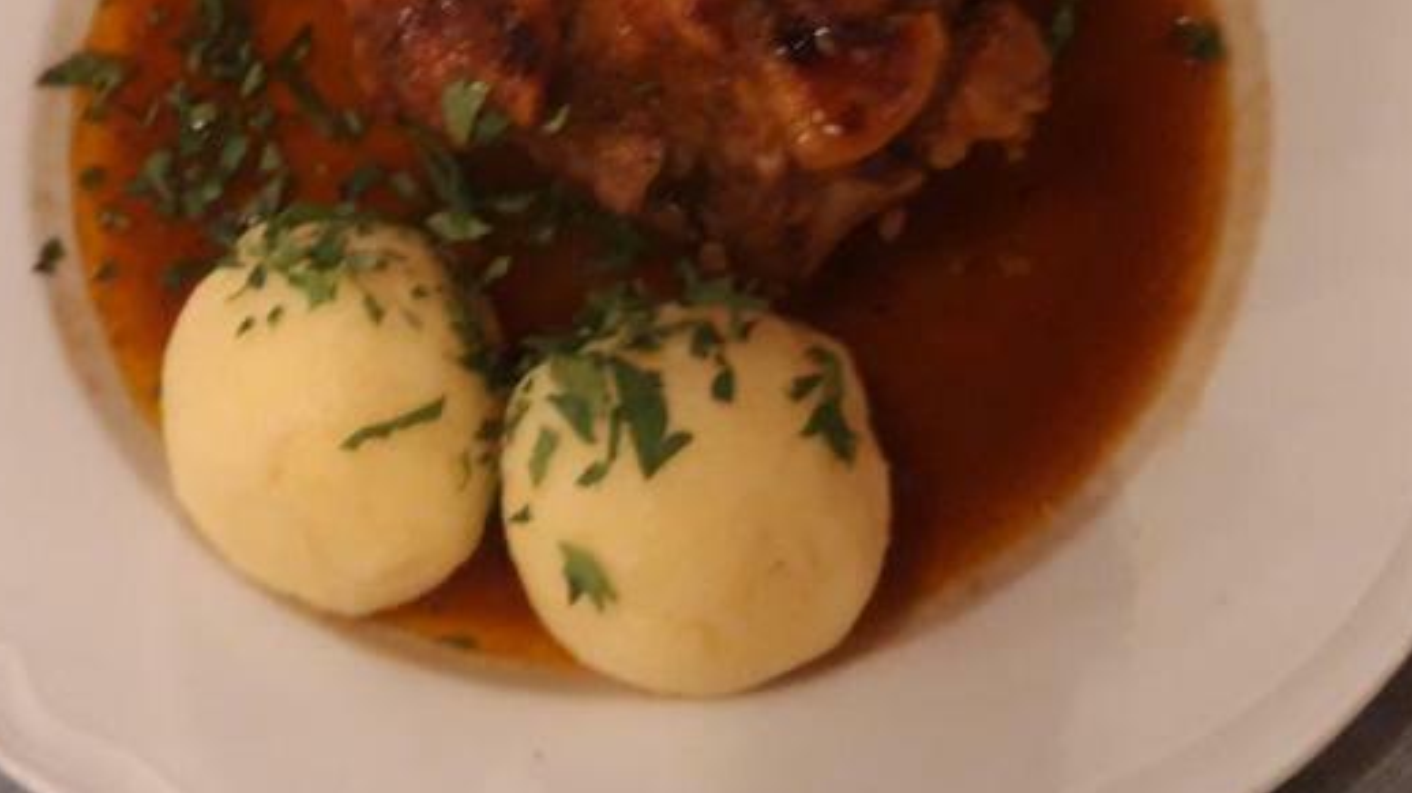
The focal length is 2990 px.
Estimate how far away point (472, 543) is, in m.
0.49
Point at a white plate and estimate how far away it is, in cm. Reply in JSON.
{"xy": [889, 728], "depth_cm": 45.1}
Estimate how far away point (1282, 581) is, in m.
0.45
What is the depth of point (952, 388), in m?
0.51
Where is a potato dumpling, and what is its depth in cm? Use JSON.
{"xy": [333, 412], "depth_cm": 47.4}
